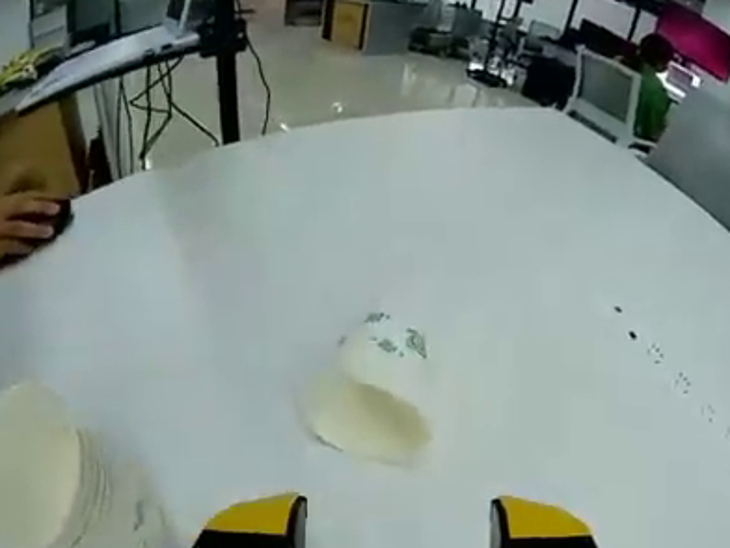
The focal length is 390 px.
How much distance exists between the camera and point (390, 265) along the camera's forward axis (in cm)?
35.3

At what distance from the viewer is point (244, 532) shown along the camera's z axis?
3.03 inches

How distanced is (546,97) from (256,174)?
12.534 feet

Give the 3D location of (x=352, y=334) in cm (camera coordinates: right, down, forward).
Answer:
(-0.7, 3.5, 22.4)

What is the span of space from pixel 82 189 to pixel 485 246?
185.5cm

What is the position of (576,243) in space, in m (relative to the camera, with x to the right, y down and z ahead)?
(0.253, -0.041, 0.422)

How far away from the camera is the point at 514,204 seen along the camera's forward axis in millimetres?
464

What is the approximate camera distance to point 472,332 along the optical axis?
0.994 feet

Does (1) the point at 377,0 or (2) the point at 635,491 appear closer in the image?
(2) the point at 635,491

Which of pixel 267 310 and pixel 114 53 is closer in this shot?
pixel 267 310

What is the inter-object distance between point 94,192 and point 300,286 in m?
0.338

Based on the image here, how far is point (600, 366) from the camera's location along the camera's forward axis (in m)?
0.287

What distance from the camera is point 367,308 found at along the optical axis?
31.2 cm

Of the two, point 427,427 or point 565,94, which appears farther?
point 565,94

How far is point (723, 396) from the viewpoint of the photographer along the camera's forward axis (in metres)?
0.267

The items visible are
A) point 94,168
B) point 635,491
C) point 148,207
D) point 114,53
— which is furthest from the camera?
point 94,168

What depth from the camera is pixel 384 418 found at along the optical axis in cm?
19.6

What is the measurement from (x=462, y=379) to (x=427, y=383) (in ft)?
0.248

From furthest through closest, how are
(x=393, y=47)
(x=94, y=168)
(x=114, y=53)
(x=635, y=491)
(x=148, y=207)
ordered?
1. (x=393, y=47)
2. (x=94, y=168)
3. (x=114, y=53)
4. (x=148, y=207)
5. (x=635, y=491)

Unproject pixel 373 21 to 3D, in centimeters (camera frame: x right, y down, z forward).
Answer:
(3.7, -287.9, 378.0)

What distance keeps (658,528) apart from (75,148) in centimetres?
216.9

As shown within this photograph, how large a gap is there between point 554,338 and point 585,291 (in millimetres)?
90

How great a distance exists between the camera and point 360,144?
538mm
